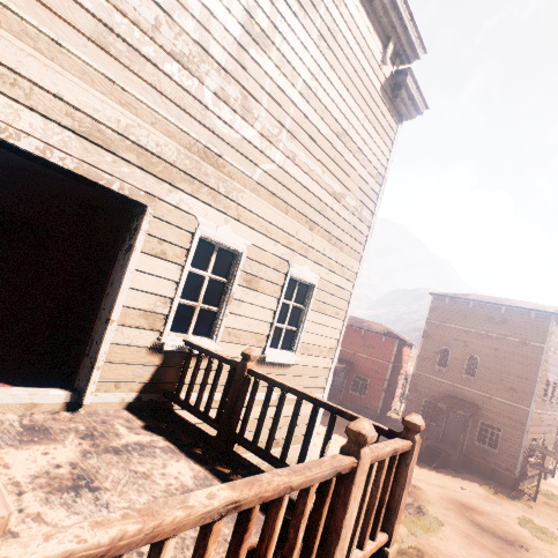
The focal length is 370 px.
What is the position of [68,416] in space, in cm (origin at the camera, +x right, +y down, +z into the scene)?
(-212, 139, 382)

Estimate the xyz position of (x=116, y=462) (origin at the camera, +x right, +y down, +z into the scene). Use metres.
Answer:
(-1.37, 1.56, 3.17)

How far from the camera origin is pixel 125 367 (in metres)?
4.36

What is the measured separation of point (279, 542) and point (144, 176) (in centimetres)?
370

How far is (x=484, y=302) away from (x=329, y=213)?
22818mm

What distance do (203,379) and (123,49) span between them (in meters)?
3.61

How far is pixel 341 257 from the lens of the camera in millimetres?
7501

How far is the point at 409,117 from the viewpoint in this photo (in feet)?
28.1

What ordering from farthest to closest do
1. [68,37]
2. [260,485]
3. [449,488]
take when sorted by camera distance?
[449,488]
[68,37]
[260,485]

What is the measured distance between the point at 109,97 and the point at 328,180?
3937mm

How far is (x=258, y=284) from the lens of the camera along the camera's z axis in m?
5.80

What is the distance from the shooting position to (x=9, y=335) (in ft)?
19.1

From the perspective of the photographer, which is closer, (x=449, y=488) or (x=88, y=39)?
(x=88, y=39)

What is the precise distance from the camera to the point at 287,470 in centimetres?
167

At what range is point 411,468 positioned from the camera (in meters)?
2.85

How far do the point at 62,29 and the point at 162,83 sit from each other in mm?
982

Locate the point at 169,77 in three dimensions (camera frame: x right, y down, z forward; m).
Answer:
(-1.21, -2.23, 4.19)

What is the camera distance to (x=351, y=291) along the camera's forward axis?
807 cm

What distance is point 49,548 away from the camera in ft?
2.90

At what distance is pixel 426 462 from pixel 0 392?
24143mm

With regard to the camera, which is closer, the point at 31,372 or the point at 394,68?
the point at 31,372

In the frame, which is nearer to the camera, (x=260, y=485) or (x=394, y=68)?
(x=260, y=485)

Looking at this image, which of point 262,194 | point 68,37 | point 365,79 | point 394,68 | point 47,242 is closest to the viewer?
point 68,37
